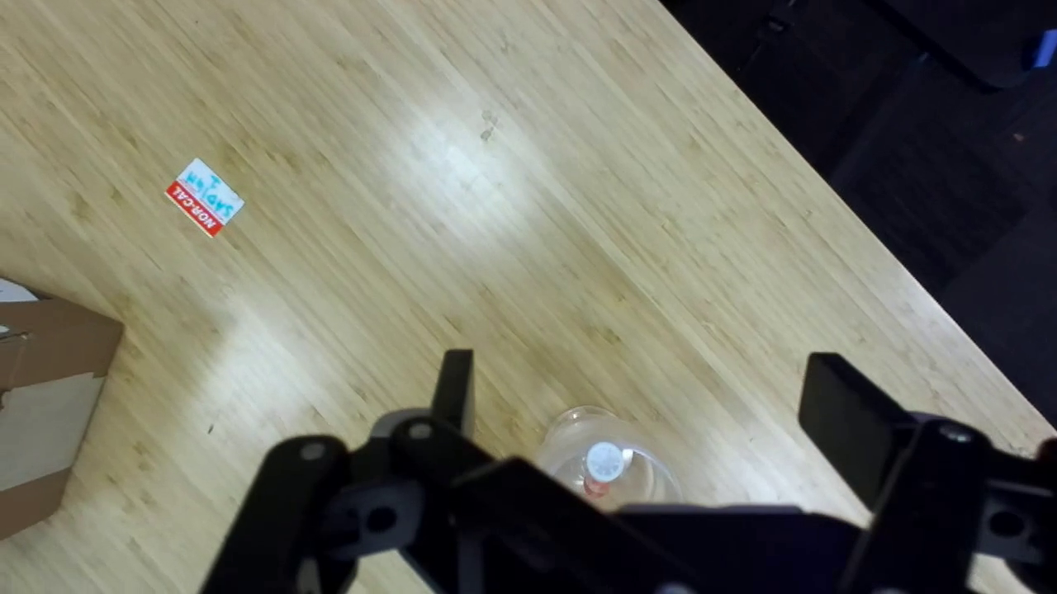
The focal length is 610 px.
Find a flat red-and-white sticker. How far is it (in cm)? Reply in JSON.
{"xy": [205, 198], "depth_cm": 45.7}
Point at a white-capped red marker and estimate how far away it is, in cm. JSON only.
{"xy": [605, 462], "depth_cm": 29.5}
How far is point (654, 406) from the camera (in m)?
0.451
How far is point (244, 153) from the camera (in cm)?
45.5
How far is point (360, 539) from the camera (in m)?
0.113
